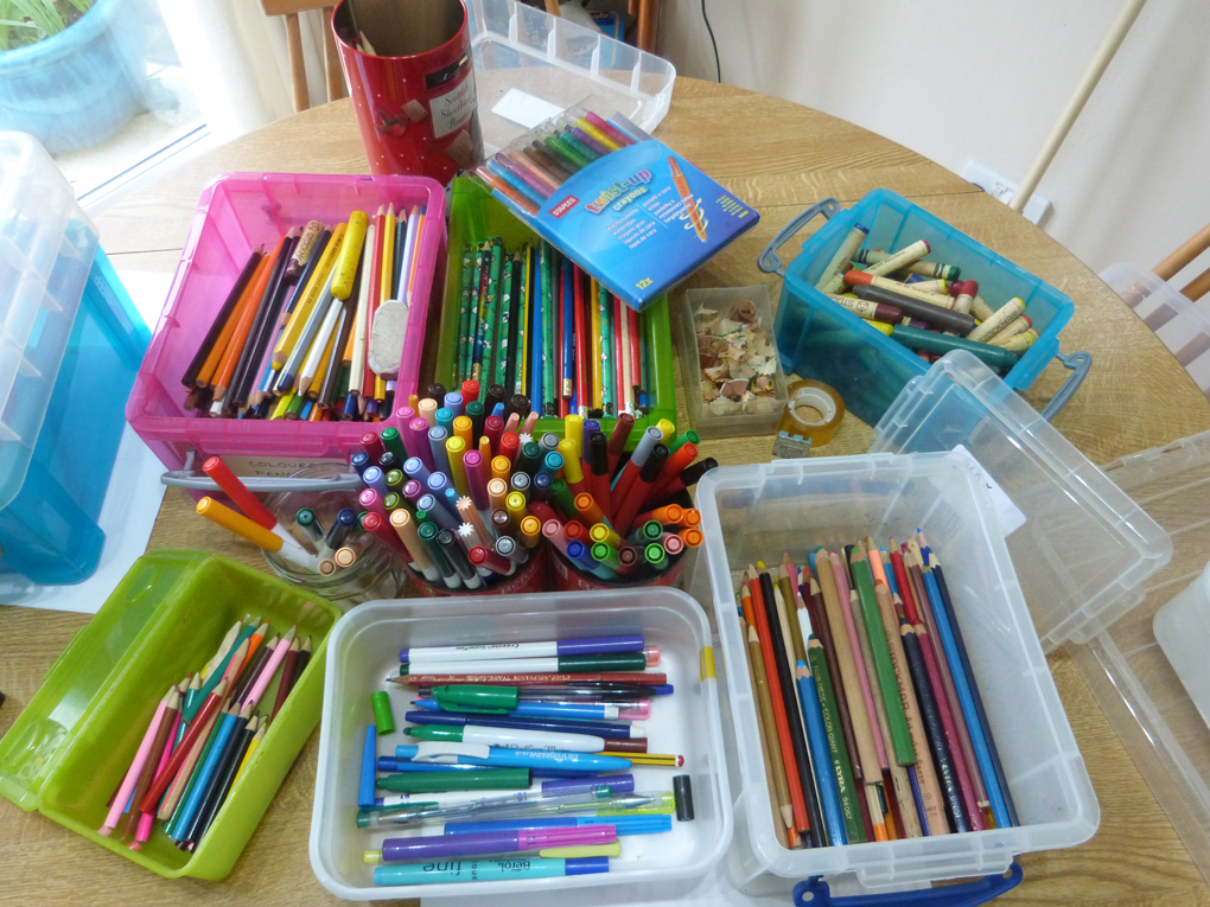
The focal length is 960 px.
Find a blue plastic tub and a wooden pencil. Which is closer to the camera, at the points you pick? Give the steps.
Blue plastic tub: at (870, 349), depth ≈ 60.5 cm
Wooden pencil: at (953, 702), depth ≈ 51.7 cm
Comparison: 51.7 < 60.5
Closer to the camera: wooden pencil
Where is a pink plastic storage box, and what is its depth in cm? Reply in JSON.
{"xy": [210, 285], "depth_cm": 65.8}
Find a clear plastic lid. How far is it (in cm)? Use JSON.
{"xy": [1042, 499], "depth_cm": 53.6}
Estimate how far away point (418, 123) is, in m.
0.659
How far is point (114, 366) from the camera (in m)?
0.634
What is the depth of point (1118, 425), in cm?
64.7
